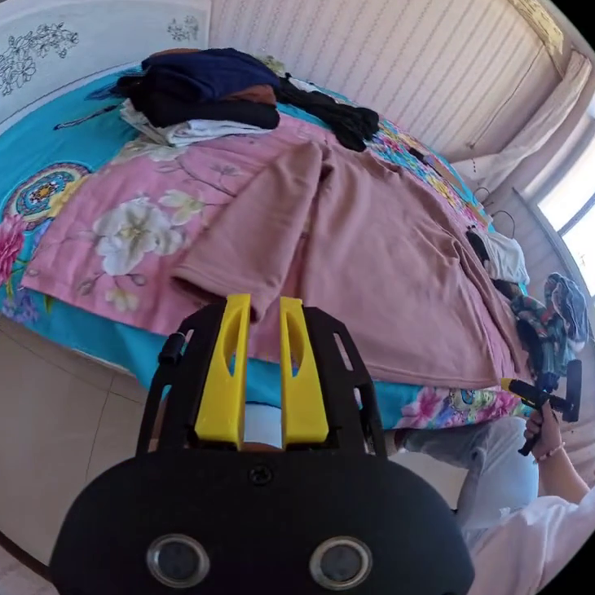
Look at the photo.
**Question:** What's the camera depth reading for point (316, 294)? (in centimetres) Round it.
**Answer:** Approx. 29 cm

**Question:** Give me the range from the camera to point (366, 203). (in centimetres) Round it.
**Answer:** Approx. 49 cm

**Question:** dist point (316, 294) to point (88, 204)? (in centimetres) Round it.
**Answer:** Approx. 34 cm

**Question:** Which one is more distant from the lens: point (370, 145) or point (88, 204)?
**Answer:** Point (370, 145)

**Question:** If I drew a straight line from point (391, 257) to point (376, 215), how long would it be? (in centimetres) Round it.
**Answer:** Approx. 13 cm

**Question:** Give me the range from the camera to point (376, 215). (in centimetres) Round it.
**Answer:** Approx. 48 cm

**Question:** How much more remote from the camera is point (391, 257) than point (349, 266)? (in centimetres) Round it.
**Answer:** Approx. 7 cm

